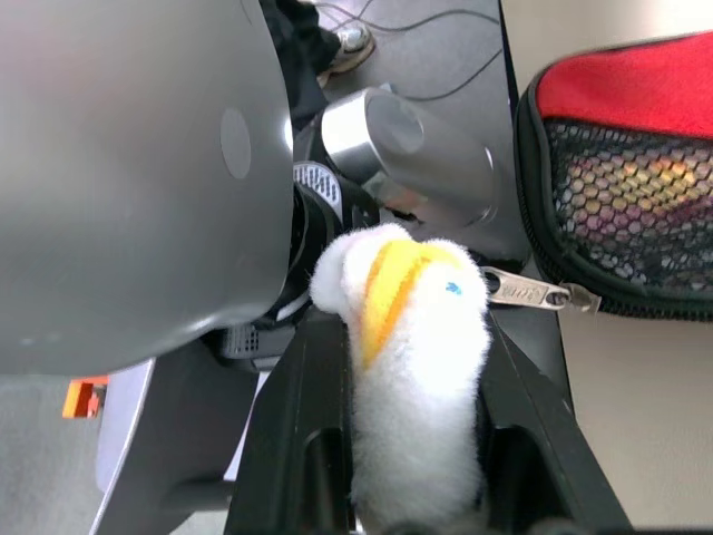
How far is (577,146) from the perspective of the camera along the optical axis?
179 mm

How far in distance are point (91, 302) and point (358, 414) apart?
0.218 feet

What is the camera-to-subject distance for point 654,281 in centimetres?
14.9

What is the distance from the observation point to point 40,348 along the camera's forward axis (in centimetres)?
9.4

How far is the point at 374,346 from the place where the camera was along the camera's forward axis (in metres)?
0.067

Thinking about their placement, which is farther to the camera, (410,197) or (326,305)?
(410,197)

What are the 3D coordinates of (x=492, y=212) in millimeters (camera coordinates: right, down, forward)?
(147, -59, 458)

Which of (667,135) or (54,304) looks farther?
(667,135)

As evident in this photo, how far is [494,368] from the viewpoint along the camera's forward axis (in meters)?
0.066

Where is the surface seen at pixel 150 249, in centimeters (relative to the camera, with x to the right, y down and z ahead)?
(-4.6, -0.5, 10.1)

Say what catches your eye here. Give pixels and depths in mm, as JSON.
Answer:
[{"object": "plush charm", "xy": [407, 369], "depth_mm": 64}]

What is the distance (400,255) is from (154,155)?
65 mm

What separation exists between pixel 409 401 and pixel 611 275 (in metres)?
0.125

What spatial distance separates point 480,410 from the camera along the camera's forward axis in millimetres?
63

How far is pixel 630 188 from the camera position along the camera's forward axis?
16.7 cm

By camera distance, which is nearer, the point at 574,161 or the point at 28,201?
the point at 28,201

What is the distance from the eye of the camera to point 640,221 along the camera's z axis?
16.0 cm

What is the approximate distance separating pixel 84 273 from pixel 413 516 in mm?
78
